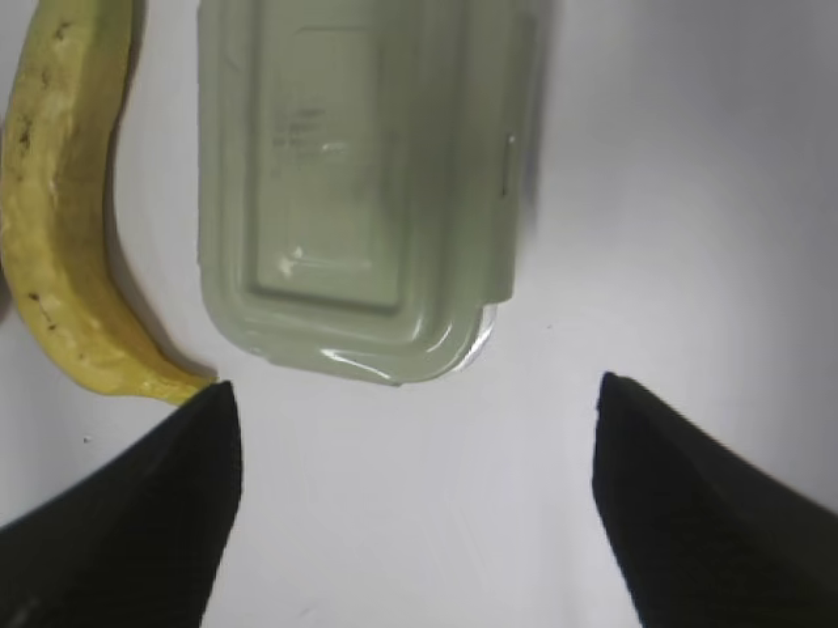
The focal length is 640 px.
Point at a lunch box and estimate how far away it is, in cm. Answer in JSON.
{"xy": [368, 183], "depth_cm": 19.0}
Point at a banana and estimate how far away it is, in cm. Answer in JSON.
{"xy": [66, 211], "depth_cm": 27.1}
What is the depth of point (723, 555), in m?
0.07
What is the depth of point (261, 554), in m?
0.31
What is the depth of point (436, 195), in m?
0.18
